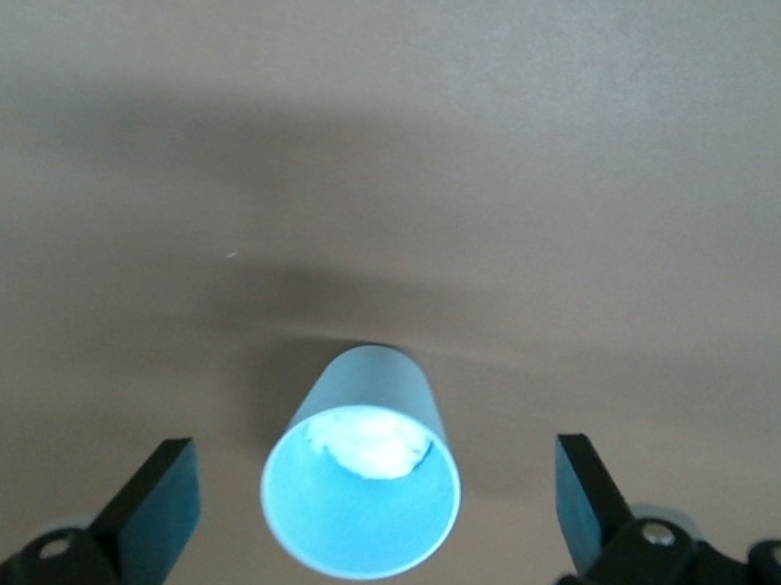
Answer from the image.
Is the paler blue cup @ (x=363, y=488) at a distance of less than 6cm from the tips of the gripper fingers?
(A) No
(B) Yes
Answer: A
